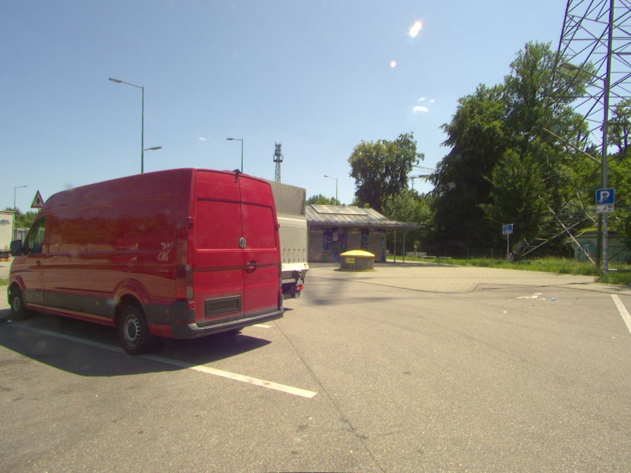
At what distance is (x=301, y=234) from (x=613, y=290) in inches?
448

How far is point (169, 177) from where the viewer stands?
5201 mm

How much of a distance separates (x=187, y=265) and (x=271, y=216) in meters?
1.72

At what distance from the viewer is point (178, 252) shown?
488 centimetres

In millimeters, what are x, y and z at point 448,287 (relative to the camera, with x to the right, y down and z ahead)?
(5004, 1833, 14652)

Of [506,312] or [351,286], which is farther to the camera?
[351,286]

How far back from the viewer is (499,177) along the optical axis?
111 ft

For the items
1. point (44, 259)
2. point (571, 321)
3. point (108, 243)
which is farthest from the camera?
point (571, 321)

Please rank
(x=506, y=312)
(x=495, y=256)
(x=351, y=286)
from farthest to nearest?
(x=495, y=256), (x=351, y=286), (x=506, y=312)

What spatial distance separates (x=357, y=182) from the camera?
68471 millimetres

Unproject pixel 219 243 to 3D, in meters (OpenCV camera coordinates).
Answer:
(-1.30, 0.09, 5.19)

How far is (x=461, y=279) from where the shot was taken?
17.5m

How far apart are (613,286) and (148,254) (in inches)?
649

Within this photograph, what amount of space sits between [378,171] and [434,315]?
192 feet

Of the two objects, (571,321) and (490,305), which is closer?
(571,321)

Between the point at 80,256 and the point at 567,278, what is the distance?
63.1 feet

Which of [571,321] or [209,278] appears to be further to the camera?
[571,321]

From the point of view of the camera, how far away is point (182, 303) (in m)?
4.76

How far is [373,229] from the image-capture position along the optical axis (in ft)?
99.9

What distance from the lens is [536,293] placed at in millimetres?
12615

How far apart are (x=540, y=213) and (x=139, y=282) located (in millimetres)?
32549

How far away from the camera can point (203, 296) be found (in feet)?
16.3

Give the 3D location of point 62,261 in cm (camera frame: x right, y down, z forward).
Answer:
(-442, 43, 667)
